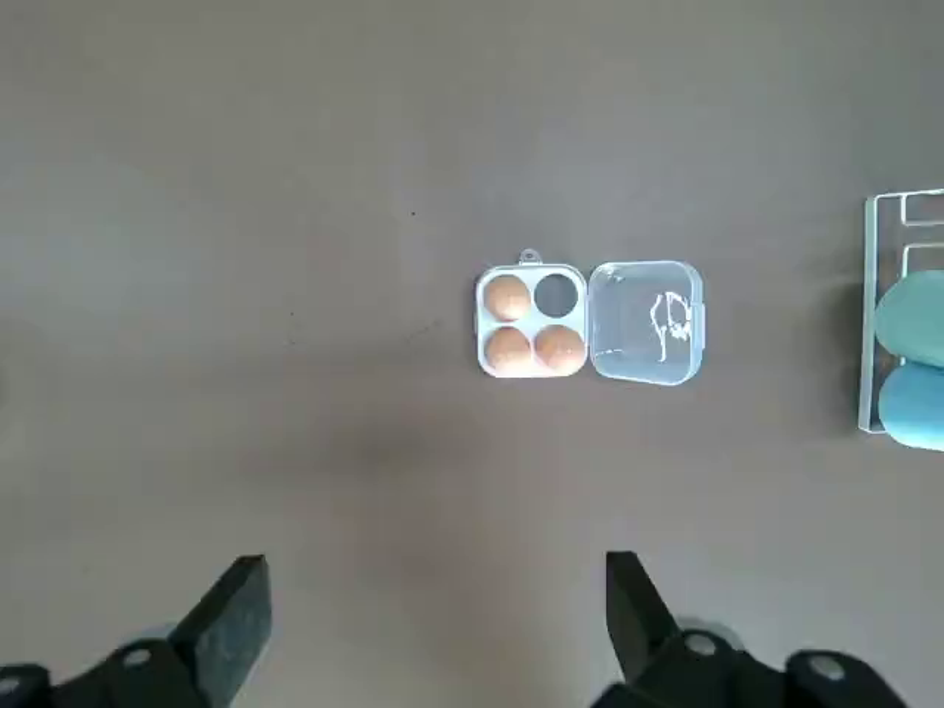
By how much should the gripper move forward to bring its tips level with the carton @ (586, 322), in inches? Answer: 15.0 in along the approach axis.
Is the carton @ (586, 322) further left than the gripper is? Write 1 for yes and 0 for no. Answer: 0
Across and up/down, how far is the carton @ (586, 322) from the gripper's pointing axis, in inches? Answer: It's 4.4 in to the right and 1.7 in up.
